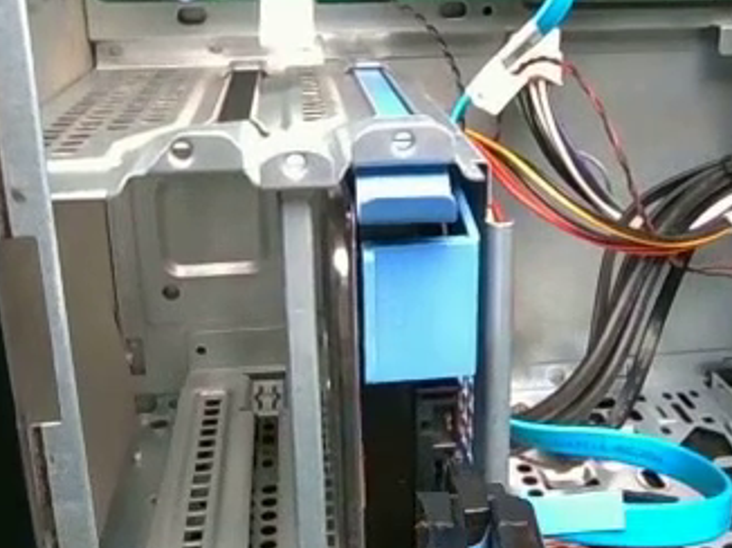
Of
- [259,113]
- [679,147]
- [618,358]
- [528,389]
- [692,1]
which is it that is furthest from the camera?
[528,389]

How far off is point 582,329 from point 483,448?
0.17 metres

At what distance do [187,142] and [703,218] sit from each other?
189 millimetres

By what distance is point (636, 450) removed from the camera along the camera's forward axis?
23.0cm

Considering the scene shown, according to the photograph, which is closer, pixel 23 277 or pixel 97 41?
pixel 23 277

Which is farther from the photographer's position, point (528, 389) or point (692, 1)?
point (528, 389)

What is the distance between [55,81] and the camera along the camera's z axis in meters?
0.24

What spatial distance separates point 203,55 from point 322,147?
15.2 centimetres

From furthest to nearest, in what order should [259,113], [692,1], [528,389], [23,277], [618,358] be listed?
[528,389] > [692,1] > [618,358] > [259,113] > [23,277]

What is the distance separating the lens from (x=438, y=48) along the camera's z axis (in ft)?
0.98

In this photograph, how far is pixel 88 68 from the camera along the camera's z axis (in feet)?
0.92

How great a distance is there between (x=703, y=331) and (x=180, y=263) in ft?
0.68

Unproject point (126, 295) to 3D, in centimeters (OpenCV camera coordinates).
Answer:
(-8.6, 0.7, 32.6)

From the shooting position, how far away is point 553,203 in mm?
259

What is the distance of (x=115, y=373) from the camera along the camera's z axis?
11.99 inches

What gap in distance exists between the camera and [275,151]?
5.99 inches

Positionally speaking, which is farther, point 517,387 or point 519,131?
point 517,387

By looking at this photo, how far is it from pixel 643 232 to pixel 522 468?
3.47 inches

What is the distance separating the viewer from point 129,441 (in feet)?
1.05

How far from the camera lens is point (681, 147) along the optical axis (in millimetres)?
325

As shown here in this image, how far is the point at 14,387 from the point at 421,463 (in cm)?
7.8

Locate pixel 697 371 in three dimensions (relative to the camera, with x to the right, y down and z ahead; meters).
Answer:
(0.134, 0.039, 0.358)

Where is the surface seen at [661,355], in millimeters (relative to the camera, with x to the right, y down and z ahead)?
(119, 33, 357)
